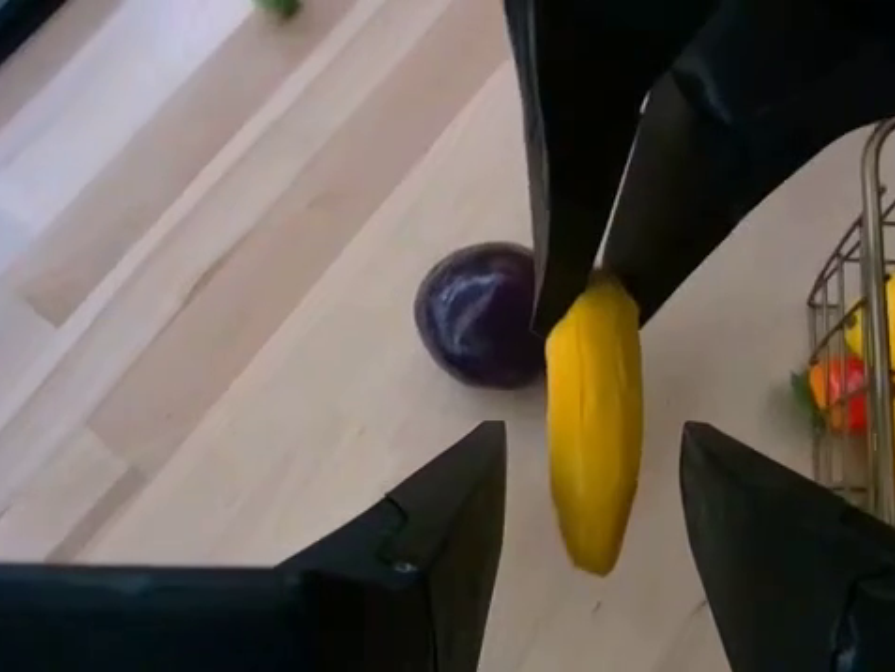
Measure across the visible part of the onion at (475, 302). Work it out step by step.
Actual size ≈ 6.0 cm
Opposite edges: (469, 246), (484, 386)
Size in the image = √((484 − 469)² + (386 − 246)²) = 141 px
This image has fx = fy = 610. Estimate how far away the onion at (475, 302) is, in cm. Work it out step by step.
Distance from the camera = focal length × actual size ÷ size in the image = 610 × 6.0 ÷ 141 = 26.0 cm
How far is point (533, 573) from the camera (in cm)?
27.2
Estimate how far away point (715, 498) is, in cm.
8.8
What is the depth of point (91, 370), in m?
0.303
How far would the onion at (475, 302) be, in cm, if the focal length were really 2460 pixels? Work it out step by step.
Distance from the camera = focal length × actual size ÷ size in the image = 2460 × 6.0 ÷ 141 = 104.7 cm
